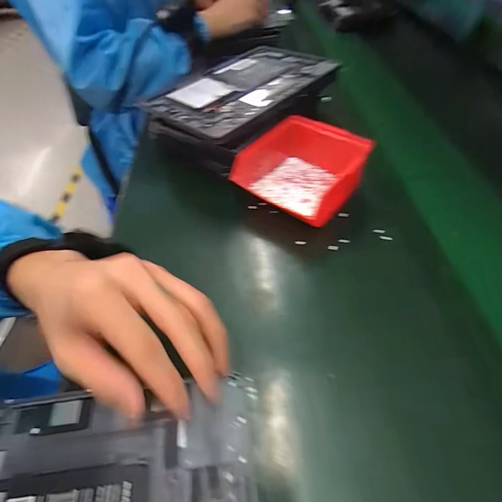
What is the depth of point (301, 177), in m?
0.356
